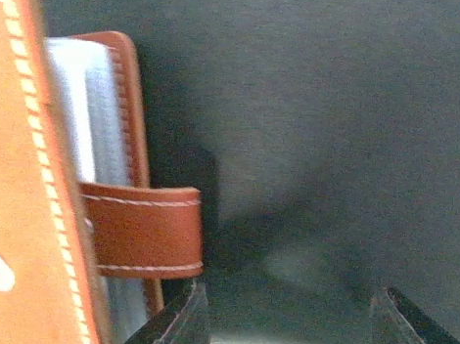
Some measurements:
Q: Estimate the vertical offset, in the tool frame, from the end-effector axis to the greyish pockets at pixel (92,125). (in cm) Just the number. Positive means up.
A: 4.5
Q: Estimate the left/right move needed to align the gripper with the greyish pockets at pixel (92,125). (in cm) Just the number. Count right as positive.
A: -4.3
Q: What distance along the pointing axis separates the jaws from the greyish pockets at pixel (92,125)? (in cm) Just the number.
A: 0.6
